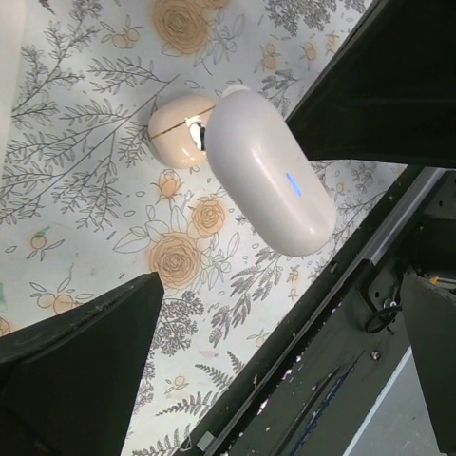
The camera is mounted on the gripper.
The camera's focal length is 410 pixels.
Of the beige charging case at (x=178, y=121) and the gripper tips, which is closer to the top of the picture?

The beige charging case at (x=178, y=121) is nearer the top of the picture than the gripper tips.

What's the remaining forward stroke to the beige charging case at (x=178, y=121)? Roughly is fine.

Roughly 15 cm ahead of the tips.

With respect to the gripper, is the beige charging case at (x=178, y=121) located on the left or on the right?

Left, that's it.

